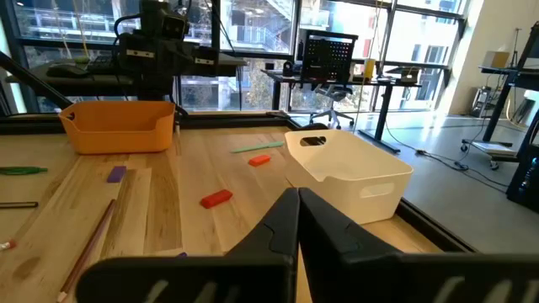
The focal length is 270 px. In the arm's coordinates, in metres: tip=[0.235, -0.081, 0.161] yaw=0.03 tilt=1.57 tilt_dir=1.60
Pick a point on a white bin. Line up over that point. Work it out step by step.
White bin: pixel (367, 194)
Where the gripper would land: below the image
Gap right in the image: about 0.127 m
Gap up in the image: about 0.227 m
Image right, in the arm's axes = (cos(yaw), sin(yaw)) = (cos(0.03), sin(0.03)) = (1.000, 0.030)
Image up, in the arm's axes = (-sin(yaw), cos(yaw)) = (-0.030, 1.000)
Move = gap right * image right + gap up * image up = 0.127 * (1.000, 0.030) + 0.227 * (-0.030, 1.000) = (0.120, 0.231) m
New position = tip + move = (0.235, -0.081) + (0.120, 0.231) = (0.355, 0.150) m
Length of the move = sqrt(0.120^2 + 0.231^2) = 0.260 m
Lined up before the move (within 0.02 m)? 0.260 >= 0.02, so no
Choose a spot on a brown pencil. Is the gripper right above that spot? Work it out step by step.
Brown pencil: pixel (85, 253)
Where the gripper would land: below the image
Gap right in the image: about -0.205 m
Gap up in the image: about 0.146 m
Image right, in the arm's axes = (cos(yaw), sin(yaw)) = (cos(0.03), sin(0.03)) = (1.000, 0.030)
Image up, in the arm's axes = (-sin(yaw), cos(yaw)) = (-0.030, 1.000)
Move = gap right * image right + gap up * image up = -0.205 * (1.000, 0.030) + 0.146 * (-0.030, 1.000) = (-0.209, 0.140) m
New position = tip + move = (0.235, -0.081) + (-0.209, 0.140) = (0.026, 0.059) m
Length of the move = sqrt((-0.209)^2 + 0.140^2) = 0.252 m
Lined up (within 0.02 m)? 0.252 >= 0.02, so no
